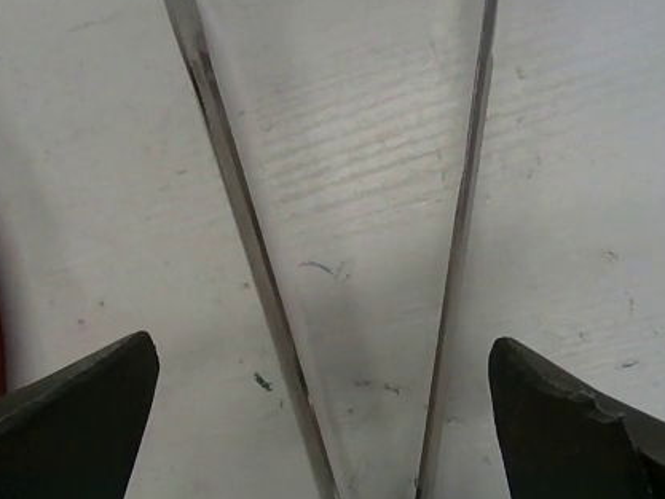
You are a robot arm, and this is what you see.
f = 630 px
**Question:** The point at (369, 161) — depth?
**Answer:** 21.2 cm

**Question:** Between the point at (504, 458) and the point at (530, 11), what's closest to the camera?
**Answer:** the point at (504, 458)

**Question:** What distance separates the point at (504, 458) from the point at (235, 176)?
**Answer:** 13.0 cm

**Question:** From this vantage point, how far off is the point at (474, 298)?
**Answer:** 20.9 cm

**Question:** Camera-to-point at (78, 133) range?
**Answer:** 22.4 cm

**Question:** Camera distance of the point at (397, 262)?
**Answer:** 21.2 cm

**Question:** From the viewpoint of this shot, is the point at (235, 176) under 50 cm away?
**Answer:** yes

